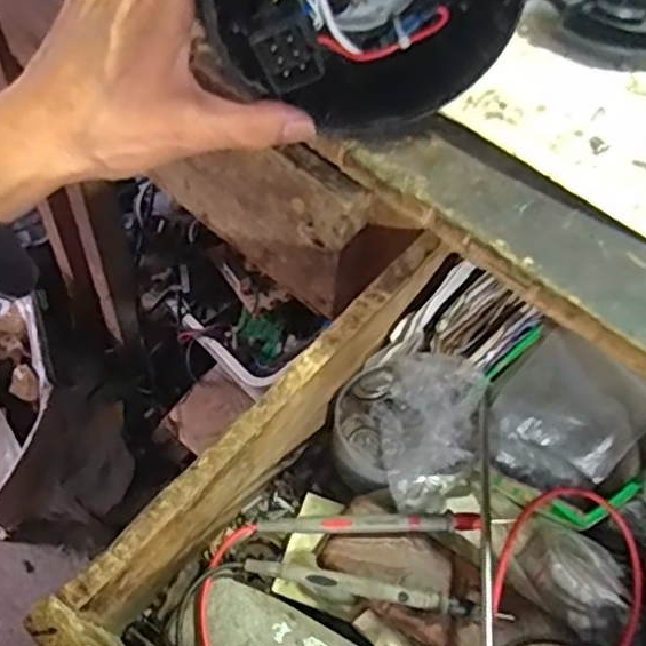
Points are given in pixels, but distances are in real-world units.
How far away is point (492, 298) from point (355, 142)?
150mm

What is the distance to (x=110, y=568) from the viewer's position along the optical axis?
14.18 inches

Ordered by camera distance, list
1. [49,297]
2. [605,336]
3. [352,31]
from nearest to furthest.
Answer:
[605,336], [352,31], [49,297]

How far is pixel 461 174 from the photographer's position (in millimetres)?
368

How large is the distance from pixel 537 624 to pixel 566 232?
8.45 inches

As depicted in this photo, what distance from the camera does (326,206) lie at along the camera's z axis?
1.529ft

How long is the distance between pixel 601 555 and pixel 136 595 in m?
0.259

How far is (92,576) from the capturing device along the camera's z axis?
1.170ft

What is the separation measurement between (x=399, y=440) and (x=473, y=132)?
0.574 feet

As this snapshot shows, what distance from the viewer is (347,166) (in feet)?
1.248

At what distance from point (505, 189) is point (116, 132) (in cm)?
18.7

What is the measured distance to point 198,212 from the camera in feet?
1.946

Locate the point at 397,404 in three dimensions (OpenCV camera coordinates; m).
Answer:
(0.045, 0.050, 0.458)

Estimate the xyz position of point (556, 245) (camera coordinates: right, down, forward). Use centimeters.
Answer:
(10.7, -3.6, 34.9)

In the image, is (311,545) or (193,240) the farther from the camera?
(193,240)

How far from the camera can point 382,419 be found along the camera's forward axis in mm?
445

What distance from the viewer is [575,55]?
421mm

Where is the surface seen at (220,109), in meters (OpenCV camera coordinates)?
(-0.049, -0.100, 0.349)

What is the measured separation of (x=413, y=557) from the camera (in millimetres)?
419

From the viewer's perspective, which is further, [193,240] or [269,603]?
[193,240]

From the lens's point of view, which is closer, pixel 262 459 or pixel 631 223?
pixel 631 223

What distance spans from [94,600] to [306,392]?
6.17 inches

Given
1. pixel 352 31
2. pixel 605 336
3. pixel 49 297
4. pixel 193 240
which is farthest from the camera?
pixel 49 297
